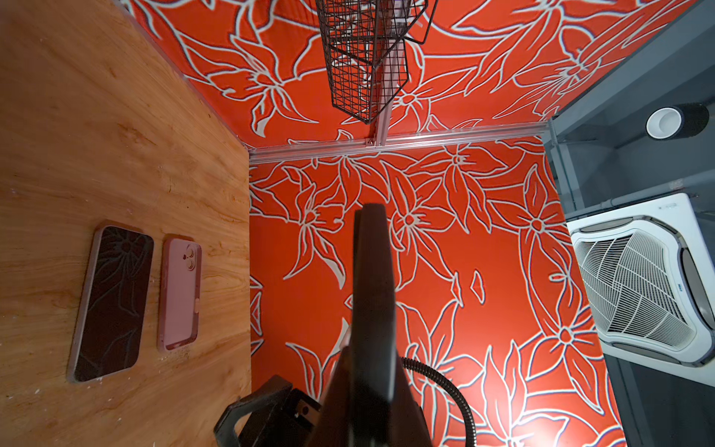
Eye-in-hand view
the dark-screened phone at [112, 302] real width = 6.6 cm
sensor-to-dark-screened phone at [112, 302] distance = 27.7 cm
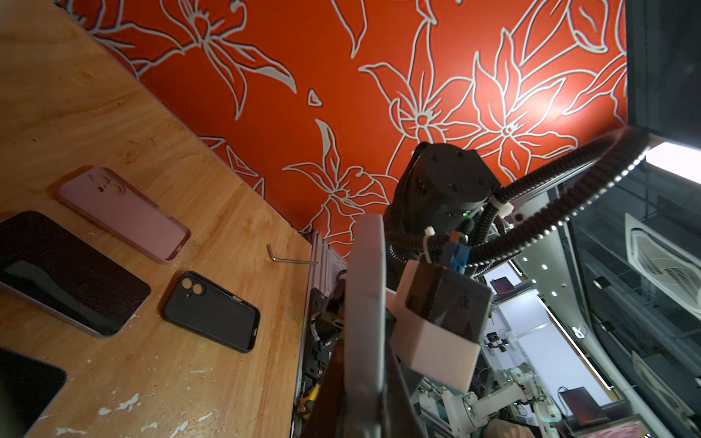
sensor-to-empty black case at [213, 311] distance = 38.5 cm
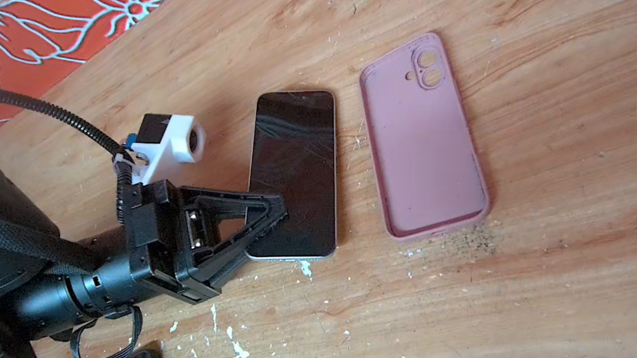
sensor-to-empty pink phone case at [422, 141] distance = 28.9 cm
